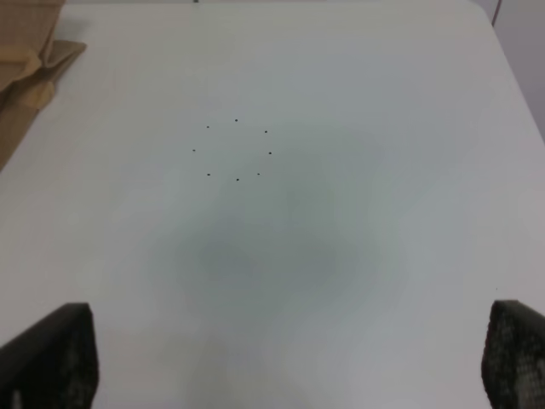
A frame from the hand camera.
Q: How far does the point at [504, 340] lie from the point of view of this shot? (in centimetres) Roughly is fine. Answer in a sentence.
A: The point at [504, 340] has a depth from the camera of 11 cm.
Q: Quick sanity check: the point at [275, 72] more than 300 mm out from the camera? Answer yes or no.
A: Yes
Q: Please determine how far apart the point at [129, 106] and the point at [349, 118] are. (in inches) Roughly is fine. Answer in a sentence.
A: From the point at [129, 106] to the point at [349, 118] it is 9 in.
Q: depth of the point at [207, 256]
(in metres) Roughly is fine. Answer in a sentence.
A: The point at [207, 256] lies at roughly 0.44 m from the camera.
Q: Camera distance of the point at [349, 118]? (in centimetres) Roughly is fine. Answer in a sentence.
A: In camera coordinates, the point at [349, 118] has a depth of 56 cm.
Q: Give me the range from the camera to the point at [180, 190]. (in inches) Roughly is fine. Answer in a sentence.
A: Looking through the camera, the point at [180, 190] is about 19 in away.
